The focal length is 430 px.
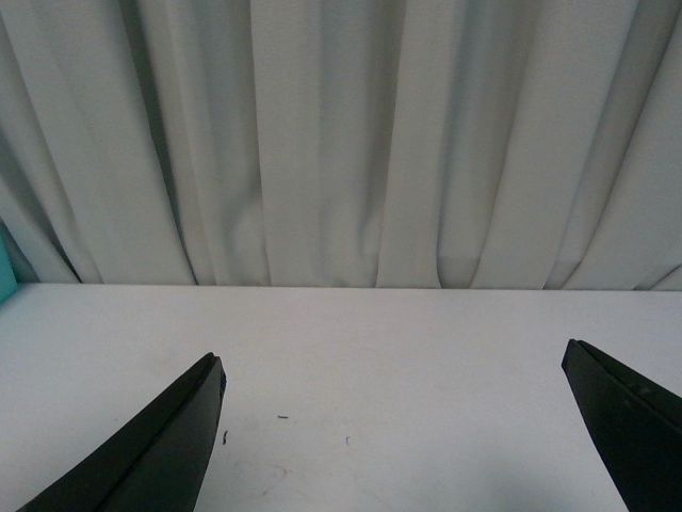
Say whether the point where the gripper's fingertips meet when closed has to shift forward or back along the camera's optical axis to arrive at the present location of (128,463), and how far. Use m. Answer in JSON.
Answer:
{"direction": "back", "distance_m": 0.032}

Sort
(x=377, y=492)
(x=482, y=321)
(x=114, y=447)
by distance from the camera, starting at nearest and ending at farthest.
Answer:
1. (x=114, y=447)
2. (x=377, y=492)
3. (x=482, y=321)

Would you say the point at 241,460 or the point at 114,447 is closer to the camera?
the point at 114,447

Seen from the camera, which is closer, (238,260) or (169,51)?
(169,51)

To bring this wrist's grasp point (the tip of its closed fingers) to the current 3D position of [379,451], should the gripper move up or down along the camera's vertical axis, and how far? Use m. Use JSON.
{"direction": "down", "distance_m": 0.145}

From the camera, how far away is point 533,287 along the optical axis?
57.3 cm

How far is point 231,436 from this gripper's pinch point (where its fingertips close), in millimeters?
333

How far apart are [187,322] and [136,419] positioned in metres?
0.471

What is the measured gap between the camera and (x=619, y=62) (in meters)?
0.406

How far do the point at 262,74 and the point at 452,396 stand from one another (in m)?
0.368

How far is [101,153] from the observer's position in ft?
1.536

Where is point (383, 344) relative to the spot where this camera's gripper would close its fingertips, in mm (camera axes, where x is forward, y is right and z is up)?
(390, 40, -73)

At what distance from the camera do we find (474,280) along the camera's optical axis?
1.871 feet

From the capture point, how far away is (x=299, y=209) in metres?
0.499

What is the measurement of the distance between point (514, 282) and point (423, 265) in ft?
0.425

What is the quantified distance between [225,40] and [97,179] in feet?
0.735

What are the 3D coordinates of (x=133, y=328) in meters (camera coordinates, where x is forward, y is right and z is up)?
(0.515, -0.253, -0.082)

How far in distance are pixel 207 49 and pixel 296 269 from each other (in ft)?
0.905

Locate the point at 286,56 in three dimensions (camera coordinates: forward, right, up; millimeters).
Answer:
(396, -52, 192)

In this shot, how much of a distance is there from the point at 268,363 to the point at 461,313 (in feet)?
0.816

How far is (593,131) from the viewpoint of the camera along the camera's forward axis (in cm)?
42.5

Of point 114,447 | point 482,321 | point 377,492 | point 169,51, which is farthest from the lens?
point 482,321

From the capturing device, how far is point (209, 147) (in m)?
0.459

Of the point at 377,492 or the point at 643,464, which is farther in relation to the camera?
the point at 377,492

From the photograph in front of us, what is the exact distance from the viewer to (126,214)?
52.0 cm

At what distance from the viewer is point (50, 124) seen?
44.9 cm

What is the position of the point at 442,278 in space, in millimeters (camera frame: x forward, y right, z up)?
(575, 137, -24)
